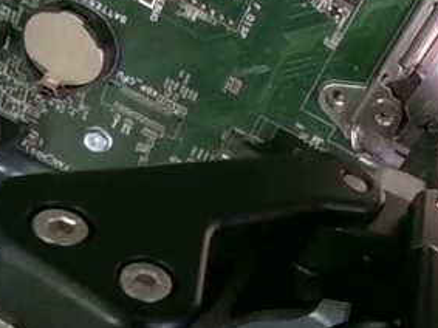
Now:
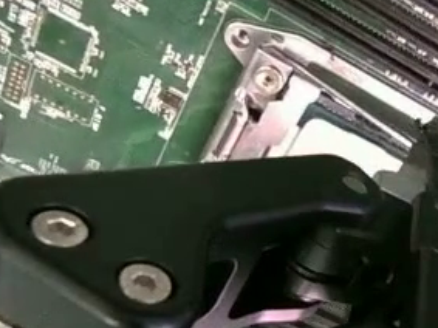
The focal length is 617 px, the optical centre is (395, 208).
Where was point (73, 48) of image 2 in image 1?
out of view
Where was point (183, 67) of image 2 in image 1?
out of view
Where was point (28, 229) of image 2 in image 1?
on the gripper
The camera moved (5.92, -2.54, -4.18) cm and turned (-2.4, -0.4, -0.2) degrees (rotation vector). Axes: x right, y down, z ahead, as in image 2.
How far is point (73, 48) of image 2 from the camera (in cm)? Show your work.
In image 1: out of view, so can't triangulate
Estimated depth ≈ 18.2 cm
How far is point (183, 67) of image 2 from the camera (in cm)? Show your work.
In image 1: out of view, so can't triangulate
Estimated depth ≈ 18.4 cm
